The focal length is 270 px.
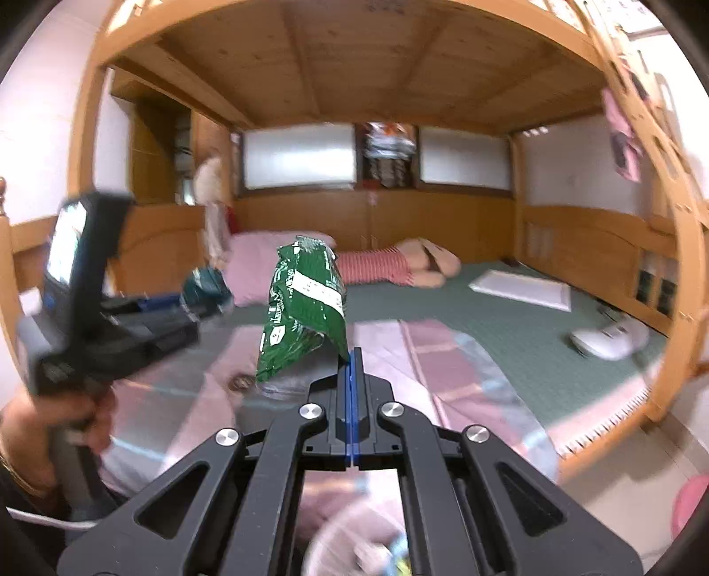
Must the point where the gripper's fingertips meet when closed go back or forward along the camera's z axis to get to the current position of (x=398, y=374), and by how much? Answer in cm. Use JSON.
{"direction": "forward", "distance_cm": 49.3}

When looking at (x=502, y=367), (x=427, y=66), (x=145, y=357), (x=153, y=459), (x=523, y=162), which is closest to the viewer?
(x=145, y=357)

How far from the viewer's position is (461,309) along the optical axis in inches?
39.55

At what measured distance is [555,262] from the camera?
128.9 cm

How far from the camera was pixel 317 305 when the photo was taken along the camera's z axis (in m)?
0.128

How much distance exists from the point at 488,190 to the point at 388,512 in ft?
6.272

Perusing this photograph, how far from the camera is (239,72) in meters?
0.725

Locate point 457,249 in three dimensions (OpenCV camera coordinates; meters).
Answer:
(0.702, -0.250, 1.719)

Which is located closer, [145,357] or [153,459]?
[145,357]

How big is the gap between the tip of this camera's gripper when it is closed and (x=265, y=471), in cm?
7.6

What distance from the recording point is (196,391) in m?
0.546

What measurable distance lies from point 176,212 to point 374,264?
0.966 m

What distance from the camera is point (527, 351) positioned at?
26.27 inches

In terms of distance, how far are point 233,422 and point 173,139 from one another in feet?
10.507

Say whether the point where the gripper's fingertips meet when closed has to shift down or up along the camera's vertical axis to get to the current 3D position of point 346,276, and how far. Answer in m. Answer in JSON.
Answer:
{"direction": "up", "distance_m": 0.088}

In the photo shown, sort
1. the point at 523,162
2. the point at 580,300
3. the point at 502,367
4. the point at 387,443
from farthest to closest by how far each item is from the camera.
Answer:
the point at 523,162, the point at 580,300, the point at 502,367, the point at 387,443

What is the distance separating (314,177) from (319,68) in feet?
2.783

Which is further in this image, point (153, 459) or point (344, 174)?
point (344, 174)

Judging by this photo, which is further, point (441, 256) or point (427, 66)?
point (441, 256)

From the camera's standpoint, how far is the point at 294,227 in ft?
5.360

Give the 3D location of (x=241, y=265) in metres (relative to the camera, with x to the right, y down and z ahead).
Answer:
(-0.493, -0.096, 1.148)

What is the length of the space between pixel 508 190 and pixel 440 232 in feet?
2.165

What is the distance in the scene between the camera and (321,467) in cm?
7.4

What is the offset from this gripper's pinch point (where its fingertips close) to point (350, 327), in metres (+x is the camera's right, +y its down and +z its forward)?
(-0.005, 0.095, 0.763)

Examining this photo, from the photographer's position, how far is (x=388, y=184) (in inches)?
68.29

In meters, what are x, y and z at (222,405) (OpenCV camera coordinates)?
(-0.284, 0.259, 0.510)

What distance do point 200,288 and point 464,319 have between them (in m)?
0.883
